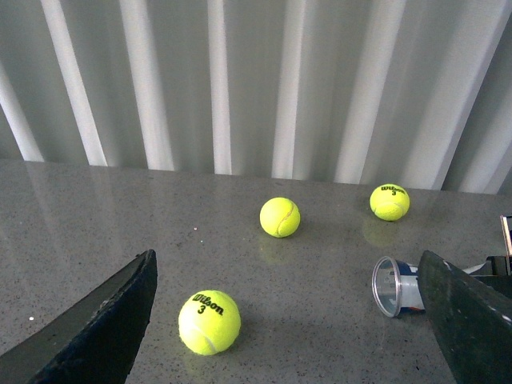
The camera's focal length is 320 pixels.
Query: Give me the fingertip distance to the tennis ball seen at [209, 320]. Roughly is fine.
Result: 10 in.
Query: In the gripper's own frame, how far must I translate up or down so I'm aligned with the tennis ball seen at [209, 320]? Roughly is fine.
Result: 8 in down.
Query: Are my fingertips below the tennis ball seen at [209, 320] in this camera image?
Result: No.
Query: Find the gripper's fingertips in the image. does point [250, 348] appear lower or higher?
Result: Lower.
